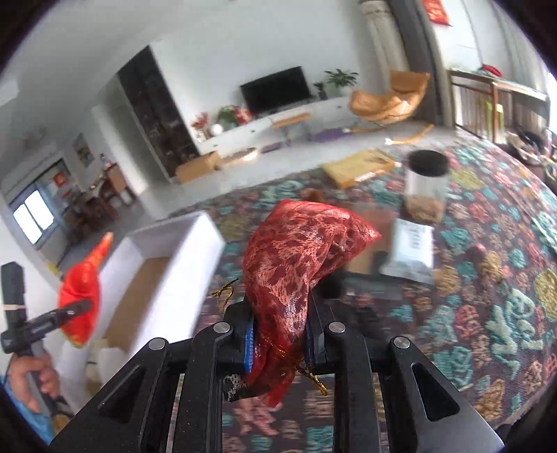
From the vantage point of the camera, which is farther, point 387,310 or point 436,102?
point 436,102

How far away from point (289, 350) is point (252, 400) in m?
0.219

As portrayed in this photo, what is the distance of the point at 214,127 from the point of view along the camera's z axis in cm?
274.6

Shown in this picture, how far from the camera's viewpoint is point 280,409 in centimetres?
19.8

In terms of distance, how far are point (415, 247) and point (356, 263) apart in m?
0.099

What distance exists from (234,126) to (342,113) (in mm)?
1487

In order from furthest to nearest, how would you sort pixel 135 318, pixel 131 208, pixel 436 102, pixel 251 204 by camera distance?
pixel 131 208, pixel 436 102, pixel 251 204, pixel 135 318

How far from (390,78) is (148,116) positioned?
11.178 ft

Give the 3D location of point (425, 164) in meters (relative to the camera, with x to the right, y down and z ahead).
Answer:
(0.242, -0.108, 0.275)

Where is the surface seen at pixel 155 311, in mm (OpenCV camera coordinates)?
(-179, 119, 267)

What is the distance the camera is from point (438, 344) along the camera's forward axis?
0.602 ft

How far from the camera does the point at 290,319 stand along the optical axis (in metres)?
0.084

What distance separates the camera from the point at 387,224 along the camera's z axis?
0.350 meters

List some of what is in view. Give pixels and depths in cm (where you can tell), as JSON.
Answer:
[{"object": "box", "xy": [181, 251], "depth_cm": 35.5}, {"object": "red lace pouch", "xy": [296, 251]}]

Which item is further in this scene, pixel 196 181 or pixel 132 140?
pixel 132 140

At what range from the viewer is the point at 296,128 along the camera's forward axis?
2577 millimetres

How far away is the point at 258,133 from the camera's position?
2691mm

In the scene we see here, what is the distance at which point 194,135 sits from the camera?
2.828 meters
